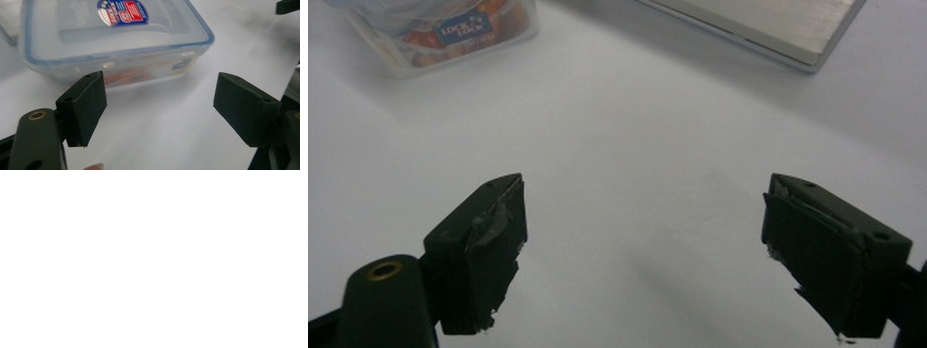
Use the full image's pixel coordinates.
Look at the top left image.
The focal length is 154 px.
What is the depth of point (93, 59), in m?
0.134
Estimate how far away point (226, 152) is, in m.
0.180
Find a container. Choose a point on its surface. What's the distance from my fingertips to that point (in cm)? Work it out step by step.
Where the fingertips would meet: pixel (156, 78), depth ≈ 10.8 cm
Container: pixel (114, 39), depth ≈ 15.1 cm
Ahead = object depth - fingertip depth = 15.1 - 10.8 = 4.3 cm
Right of the fingertips ≈ -4.0 cm
Down from the fingertips ≈ -4.0 cm
Distance = sqrt(ahead^2 + right^2 + down^2) = sqrt(4.3^2 + (-4.0)^2 + (-4.0)^2) = 7.1 cm
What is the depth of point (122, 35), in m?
0.156
